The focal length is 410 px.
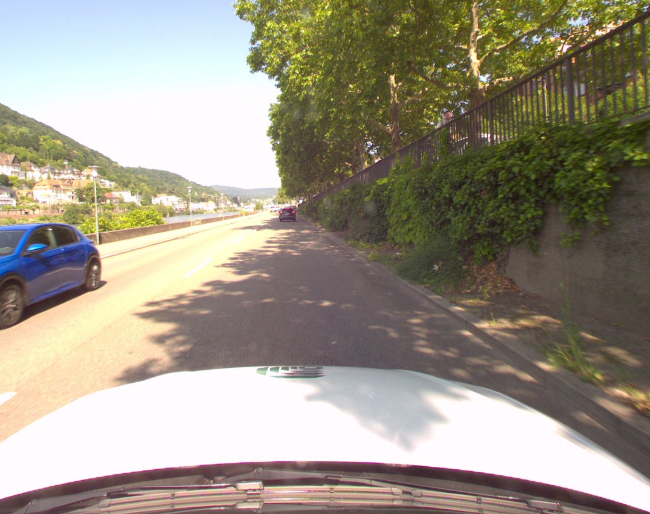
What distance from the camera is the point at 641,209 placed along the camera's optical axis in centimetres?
433

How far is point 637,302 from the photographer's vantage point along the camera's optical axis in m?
4.52

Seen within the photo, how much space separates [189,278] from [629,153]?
7123 mm

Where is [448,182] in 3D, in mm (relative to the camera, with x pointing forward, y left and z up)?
(7506, -2143, 1330)

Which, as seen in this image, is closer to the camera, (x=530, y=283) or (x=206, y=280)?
(x=530, y=283)

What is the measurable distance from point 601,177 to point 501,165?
1.35 m

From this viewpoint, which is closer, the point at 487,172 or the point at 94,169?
the point at 487,172

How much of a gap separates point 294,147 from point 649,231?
32989 mm

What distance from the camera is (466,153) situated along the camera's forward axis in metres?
6.94

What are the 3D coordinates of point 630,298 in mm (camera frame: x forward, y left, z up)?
(4586, -3030, -383)

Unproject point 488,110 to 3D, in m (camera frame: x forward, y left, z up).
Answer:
(7.28, -2.80, 2.54)

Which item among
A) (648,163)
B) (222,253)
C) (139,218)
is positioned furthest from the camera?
(139,218)

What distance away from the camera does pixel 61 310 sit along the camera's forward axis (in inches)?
233

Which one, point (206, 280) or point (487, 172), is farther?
point (206, 280)

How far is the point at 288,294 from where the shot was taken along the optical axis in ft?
22.3

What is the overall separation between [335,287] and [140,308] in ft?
10.5

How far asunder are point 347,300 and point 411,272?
190 cm

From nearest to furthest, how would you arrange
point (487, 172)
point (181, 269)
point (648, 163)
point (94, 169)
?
1. point (648, 163)
2. point (487, 172)
3. point (181, 269)
4. point (94, 169)

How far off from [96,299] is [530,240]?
6.76m

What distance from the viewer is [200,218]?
45.2 m

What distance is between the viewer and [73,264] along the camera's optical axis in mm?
7188

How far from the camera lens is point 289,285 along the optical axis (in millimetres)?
7557

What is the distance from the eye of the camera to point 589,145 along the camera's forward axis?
4851mm
